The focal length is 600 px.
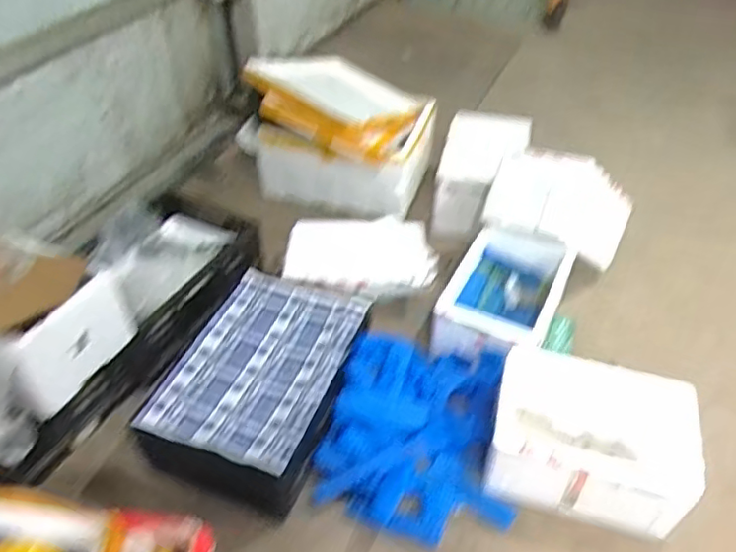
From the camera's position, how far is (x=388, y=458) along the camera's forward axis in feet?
4.771

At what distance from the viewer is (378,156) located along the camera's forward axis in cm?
198.9

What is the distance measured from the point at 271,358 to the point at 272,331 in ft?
0.262

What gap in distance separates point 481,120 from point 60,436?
162.9 cm

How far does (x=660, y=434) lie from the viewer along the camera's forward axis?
1.442 meters

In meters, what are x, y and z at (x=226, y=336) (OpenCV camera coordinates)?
(-0.357, 0.153, 1.515)

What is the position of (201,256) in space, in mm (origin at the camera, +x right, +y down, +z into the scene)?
(-507, -59, 1830)

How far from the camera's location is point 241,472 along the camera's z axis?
1.395m

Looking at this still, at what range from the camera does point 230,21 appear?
8.816 feet

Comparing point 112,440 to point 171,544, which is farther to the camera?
point 112,440

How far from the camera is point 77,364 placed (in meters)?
1.314

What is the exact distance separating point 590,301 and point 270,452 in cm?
118.1

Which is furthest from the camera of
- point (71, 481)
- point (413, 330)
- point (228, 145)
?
point (228, 145)

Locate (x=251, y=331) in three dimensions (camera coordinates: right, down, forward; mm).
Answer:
(-301, 143, 1543)

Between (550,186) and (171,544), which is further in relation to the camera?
(550,186)

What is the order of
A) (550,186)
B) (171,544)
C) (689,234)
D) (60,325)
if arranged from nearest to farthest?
1. (171,544)
2. (60,325)
3. (550,186)
4. (689,234)

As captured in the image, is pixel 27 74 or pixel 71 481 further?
pixel 27 74

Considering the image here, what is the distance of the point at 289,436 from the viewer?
1.306 metres

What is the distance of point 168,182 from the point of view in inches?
88.60

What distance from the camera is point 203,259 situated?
1835mm

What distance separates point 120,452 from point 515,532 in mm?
946

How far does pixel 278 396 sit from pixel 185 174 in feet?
4.071

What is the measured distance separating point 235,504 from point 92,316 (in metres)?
0.531
